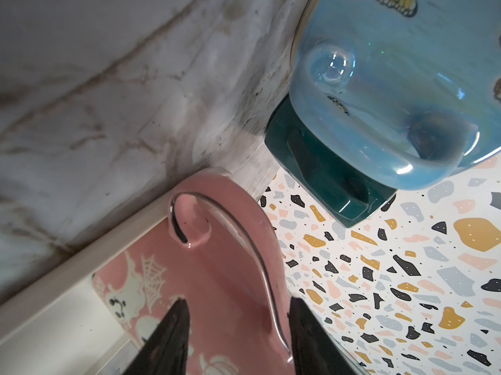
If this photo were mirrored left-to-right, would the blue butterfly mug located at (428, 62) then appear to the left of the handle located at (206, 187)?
yes
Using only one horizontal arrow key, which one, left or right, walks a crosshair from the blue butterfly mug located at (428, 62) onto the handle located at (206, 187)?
left
